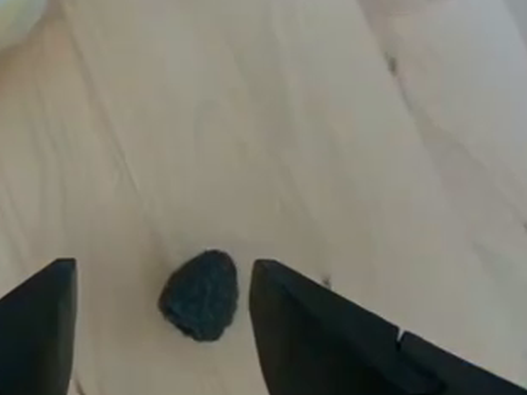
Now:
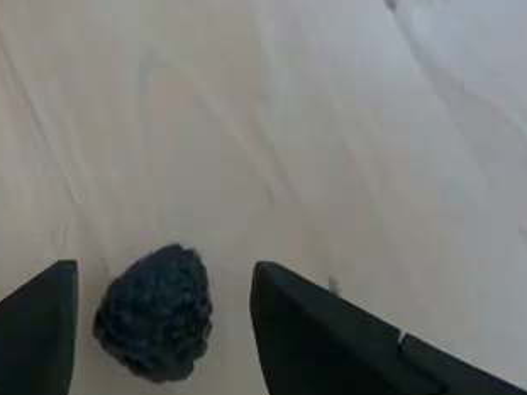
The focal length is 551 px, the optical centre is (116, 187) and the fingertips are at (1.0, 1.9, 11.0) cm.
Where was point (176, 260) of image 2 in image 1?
[213, 260]
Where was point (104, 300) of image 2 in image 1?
[166, 286]
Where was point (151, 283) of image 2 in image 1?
[199, 276]
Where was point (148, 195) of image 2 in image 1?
[199, 210]
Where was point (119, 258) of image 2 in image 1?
[177, 257]
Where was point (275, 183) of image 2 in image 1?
[292, 203]
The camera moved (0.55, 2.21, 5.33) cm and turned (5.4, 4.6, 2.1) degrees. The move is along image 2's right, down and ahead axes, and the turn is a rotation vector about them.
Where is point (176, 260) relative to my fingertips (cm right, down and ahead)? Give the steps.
In image 1: (213, 260)
Lens distortion: small
Corrected for the turn = (213, 260) rotated by (-5.4, -4.6, -2.1) degrees = (173, 310)
Disparity in y = 310 - 260 = 50 px
Pixels from centre = 310 - 187 = 123 px
Depth = (focal length × move down - pixels from centre × move ahead) / disparity = (551 × 2.21 - 123 × 5.33) / 50 = (1217.71 - 655.59) / 50 = 562.12 / 50 = 11.2 cm
Right of the camera = (x - centre x) × depth / focal length = (176 - 116) × 11.2 / 551 = 1.2 cm
Down from the camera = (y - centre y) × depth / focal length = (260 - 187) × 11.2 / 551 = 1.5 cm
Offset = (right, down, depth) - fingertips = (1.2, 1.5, 11.2) - (1.0, 1.9, 11.0) = (0.2, -0.4, 0.2) cm
Between the fingers? yes
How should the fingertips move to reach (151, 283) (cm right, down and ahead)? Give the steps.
In image 1: (199, 276)
Lens distortion: small
Corrected for the turn = (199, 276) rotated by (-5.4, -4.6, -2.1) degrees = (160, 327)
Disparity in y = 327 - 283 = 44 px
Pixels from centre = 327 - 187 = 140 px
Depth = (focal length × move down - pixels from centre × move ahead) / disparity = (551 × 2.21 - 140 × 5.33) / 44 = (1217.71 - 746.2) / 44 = 471.51 / 44 = 10.7 cm
Right of the camera = (x - centre x) × depth / focal length = (151 - 116) × 10.7 / 551 = 0.7 cm
Down from the camera = (y - centre y) × depth / focal length = (283 - 187) × 10.7 / 551 = 1.9 cm
Offset = (right, down, depth) - fingertips = (0.7, 1.9, 10.7) - (1.0, 1.9, 11.0) = (-0.3, 0.0, -0.3) cm
Between the fingers? yes
